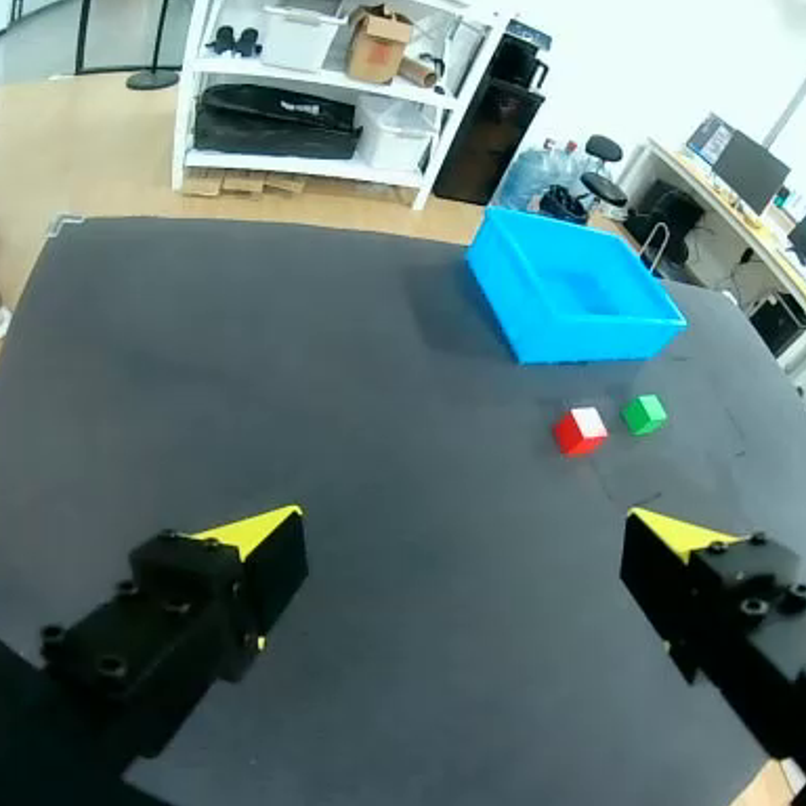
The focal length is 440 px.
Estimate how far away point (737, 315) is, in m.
0.826
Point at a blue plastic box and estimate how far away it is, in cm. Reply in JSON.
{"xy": [571, 292], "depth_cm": 54.4}
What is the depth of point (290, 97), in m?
1.550
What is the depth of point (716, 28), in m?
1.865
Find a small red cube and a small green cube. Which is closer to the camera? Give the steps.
Small red cube: at (580, 429), depth: about 35.6 cm
Small green cube: at (645, 416), depth: about 41.0 cm
Comparison: 35.6 < 41.0
Closer to the camera: small red cube
